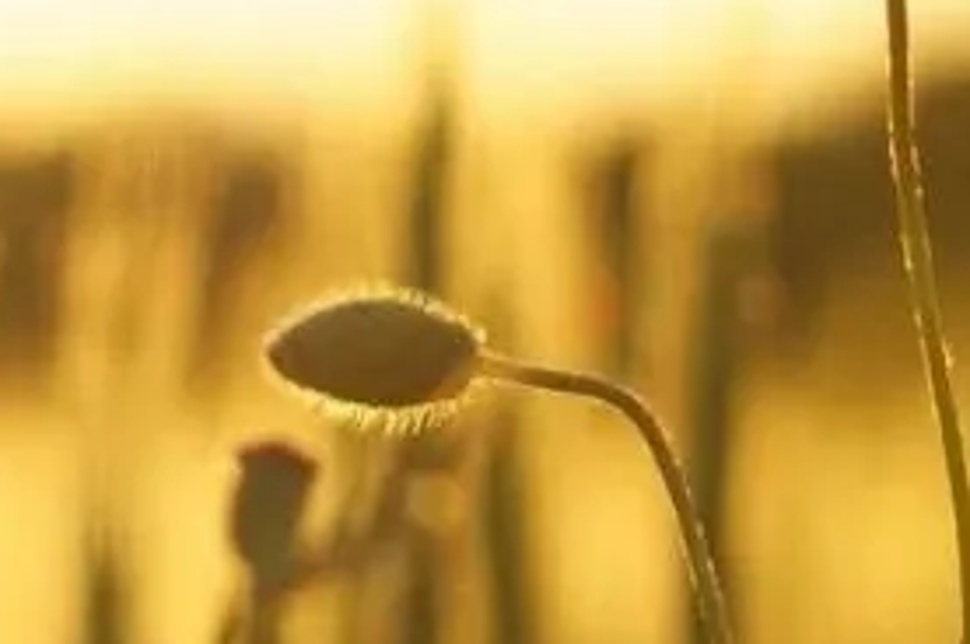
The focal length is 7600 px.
At its longest, the green poppy seed pod at x=379, y=358 measures roughly 0.020 m.
The picture puts the green poppy seed pod at x=379, y=358 at a depth of 0.697 m.
